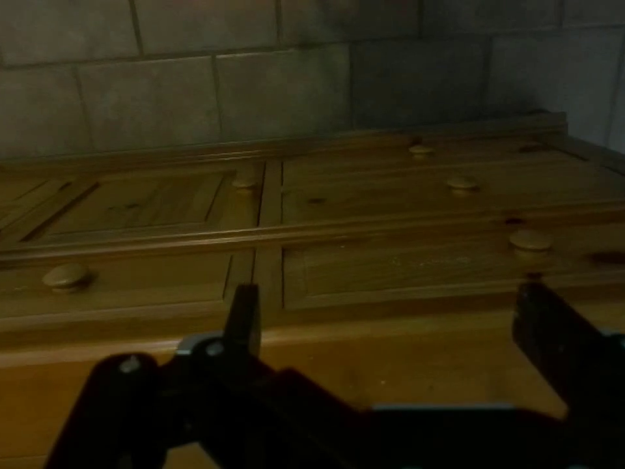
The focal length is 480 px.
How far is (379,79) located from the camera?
109.3 centimetres

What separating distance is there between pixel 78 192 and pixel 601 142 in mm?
1186

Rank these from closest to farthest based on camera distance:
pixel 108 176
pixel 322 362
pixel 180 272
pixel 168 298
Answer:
pixel 322 362
pixel 168 298
pixel 180 272
pixel 108 176

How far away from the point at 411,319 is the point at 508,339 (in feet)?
0.216

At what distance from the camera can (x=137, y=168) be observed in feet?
3.283

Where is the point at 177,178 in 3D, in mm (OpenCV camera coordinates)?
(-255, -106, 896)

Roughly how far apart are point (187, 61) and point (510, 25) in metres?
0.716

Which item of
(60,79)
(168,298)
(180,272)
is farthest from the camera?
(60,79)

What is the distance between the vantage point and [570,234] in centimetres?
55.6

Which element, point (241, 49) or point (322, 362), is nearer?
point (322, 362)

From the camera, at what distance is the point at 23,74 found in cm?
103.2

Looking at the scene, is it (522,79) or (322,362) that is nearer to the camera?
(322,362)

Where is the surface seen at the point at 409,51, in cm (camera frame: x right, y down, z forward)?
(21.5, -40.8, 107.6)

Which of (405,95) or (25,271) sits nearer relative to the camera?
(25,271)

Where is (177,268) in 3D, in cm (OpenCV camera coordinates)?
(-15.3, 3.8, 53.5)

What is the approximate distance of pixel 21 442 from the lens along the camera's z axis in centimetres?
34.1

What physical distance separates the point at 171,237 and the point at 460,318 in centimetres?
39.0

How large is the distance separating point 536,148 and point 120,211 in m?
0.764

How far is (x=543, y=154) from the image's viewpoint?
88.6cm

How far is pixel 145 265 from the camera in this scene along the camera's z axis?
1.799 feet

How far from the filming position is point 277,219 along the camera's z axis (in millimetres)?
652

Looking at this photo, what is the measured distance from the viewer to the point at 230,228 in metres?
0.626

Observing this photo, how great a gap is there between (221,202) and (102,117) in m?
0.523
